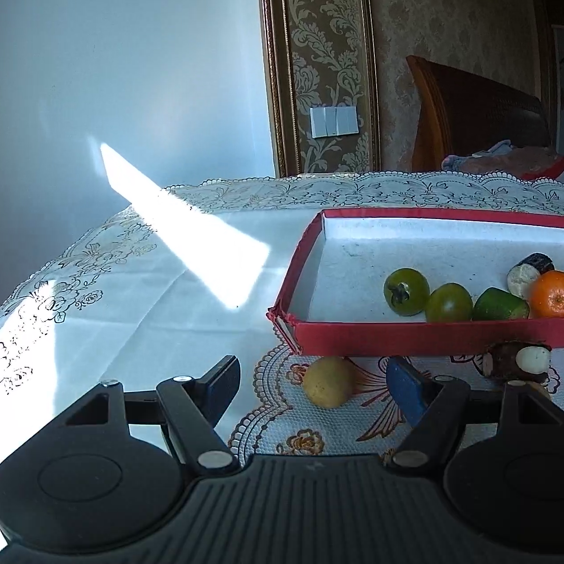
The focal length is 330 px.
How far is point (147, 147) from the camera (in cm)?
70.1
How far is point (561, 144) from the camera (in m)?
2.57
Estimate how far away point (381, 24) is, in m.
0.91
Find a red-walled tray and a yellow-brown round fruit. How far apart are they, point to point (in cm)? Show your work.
Red-walled tray: pixel (451, 333), depth ≈ 18.0 cm
Yellow-brown round fruit: pixel (328, 381), depth ≈ 16.5 cm
Offset in the image plane ≈ 7.5 cm
Depth offset = 18.0 − 16.5 = 1.5 cm
Straight-line distance = √(offset in the image plane² + depth offset²) = √(7.5² + 1.5²) = 7.6 cm
